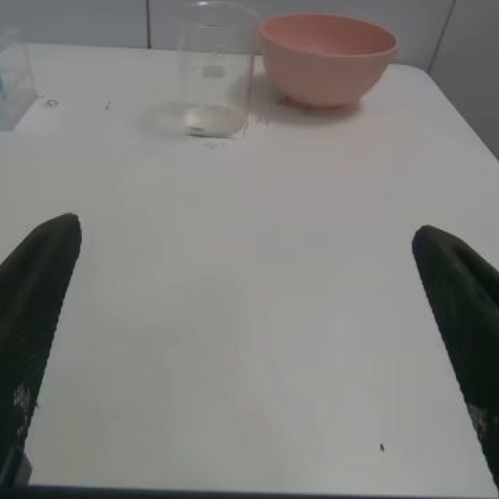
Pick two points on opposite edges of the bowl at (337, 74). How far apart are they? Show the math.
Physical size ≈ 12.6 cm
Edge pixels: (264, 60), (390, 60)
Size in pixels = 390 − 264 = 126 px
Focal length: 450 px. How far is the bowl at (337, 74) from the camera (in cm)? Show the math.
Distance from the camera = focal length × physical size / size in pixels = 450 × 12.6 / 126 = 45.0 cm
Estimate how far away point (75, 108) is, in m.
0.49
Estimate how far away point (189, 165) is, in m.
0.41
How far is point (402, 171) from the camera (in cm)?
41.7
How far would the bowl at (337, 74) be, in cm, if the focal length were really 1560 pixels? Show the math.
Distance from the camera = focal length × physical size / size in pixels = 1560 × 12.6 / 126 = 156.0 cm
